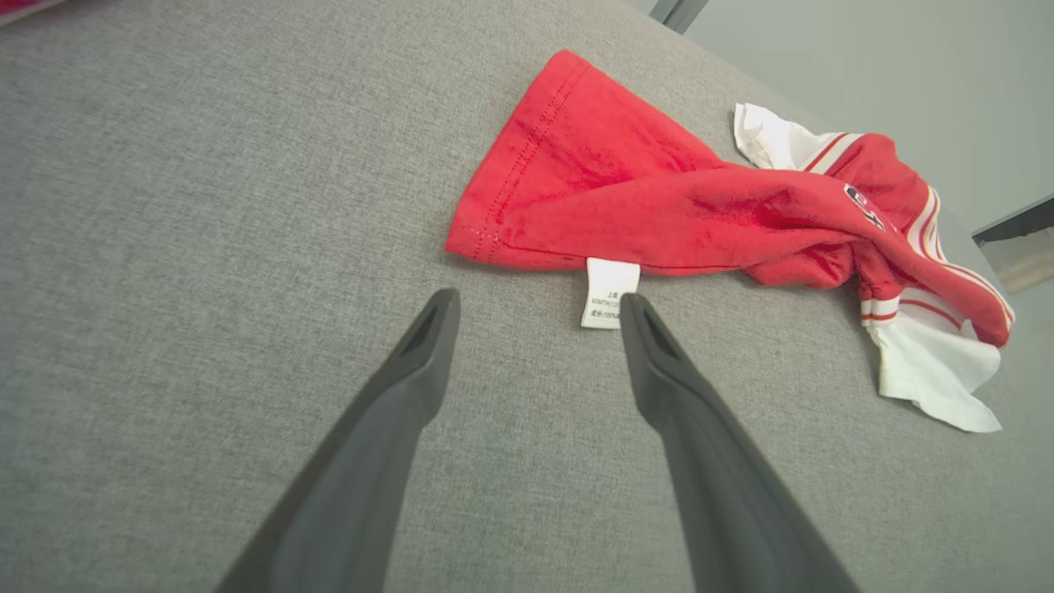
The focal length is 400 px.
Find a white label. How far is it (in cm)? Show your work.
Pixel: (613, 274)
Endpoints: (607, 327), (614, 261)
Size in the image = √((614 - 607)² + (327 - 261)²) = 66 px
Actual size ≈ 2.9 cm
Distance from the camera = focal length · actual size / size in the image = 400 · 2.9 / 66 = 17.6 cm
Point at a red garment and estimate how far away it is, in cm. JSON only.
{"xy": [616, 215], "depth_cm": 17.6}
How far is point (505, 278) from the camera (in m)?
0.170
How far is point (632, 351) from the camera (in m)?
0.092
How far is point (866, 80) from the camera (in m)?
0.745
